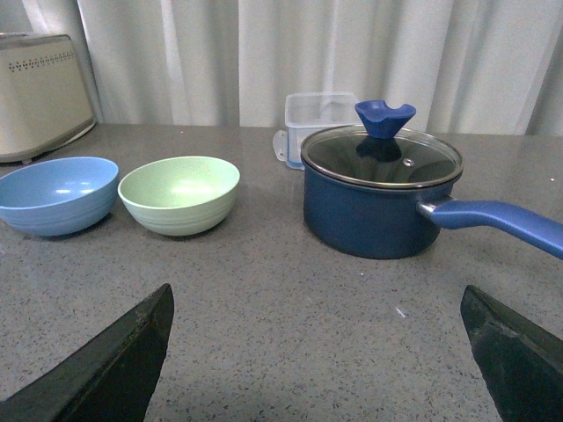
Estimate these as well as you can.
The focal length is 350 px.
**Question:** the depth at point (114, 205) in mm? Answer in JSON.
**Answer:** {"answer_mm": 459}

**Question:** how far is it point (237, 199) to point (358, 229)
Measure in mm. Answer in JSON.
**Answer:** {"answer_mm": 189}

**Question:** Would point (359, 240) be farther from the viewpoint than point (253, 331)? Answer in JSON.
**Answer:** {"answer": true}

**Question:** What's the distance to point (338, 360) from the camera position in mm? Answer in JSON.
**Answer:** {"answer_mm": 258}

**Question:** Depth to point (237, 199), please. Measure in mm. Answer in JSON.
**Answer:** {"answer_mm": 473}

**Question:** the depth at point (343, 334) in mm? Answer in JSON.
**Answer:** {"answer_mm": 279}

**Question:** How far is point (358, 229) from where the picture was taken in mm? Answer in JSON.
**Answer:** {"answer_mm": 345}

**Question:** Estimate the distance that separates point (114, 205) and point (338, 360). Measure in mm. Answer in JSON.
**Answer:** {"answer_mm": 351}

